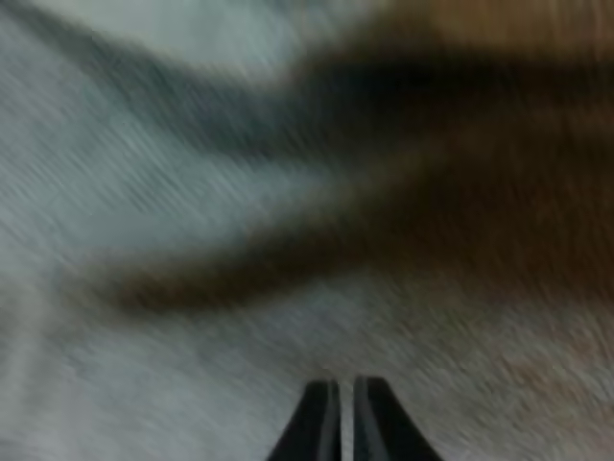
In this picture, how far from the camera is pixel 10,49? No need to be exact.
15 cm

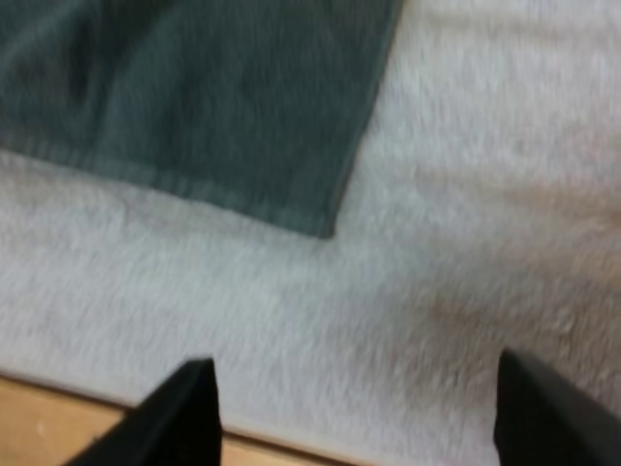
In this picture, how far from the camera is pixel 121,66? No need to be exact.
33 cm

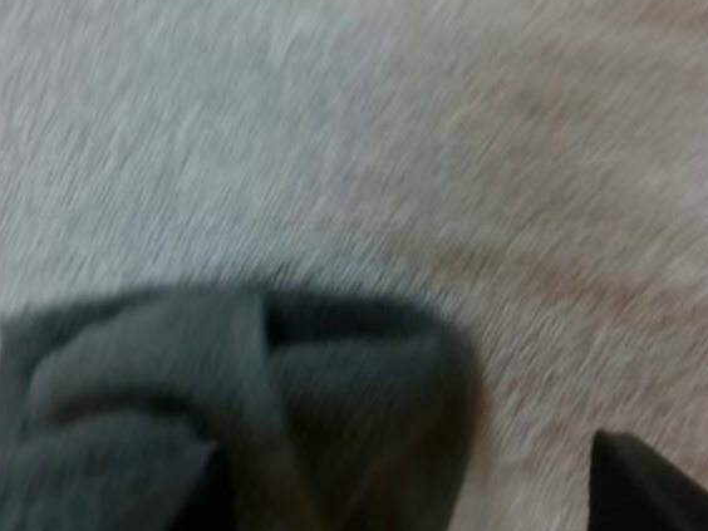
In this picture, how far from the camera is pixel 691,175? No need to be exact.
27 cm

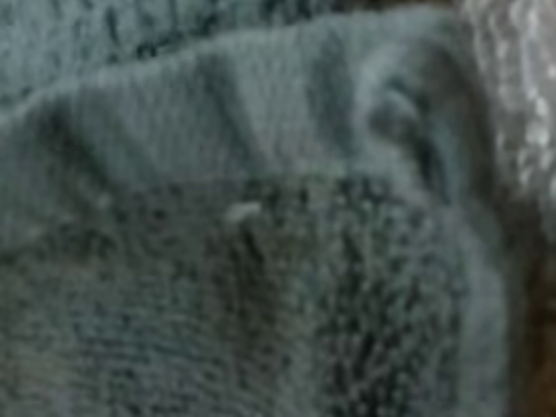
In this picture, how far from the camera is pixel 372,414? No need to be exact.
11 cm

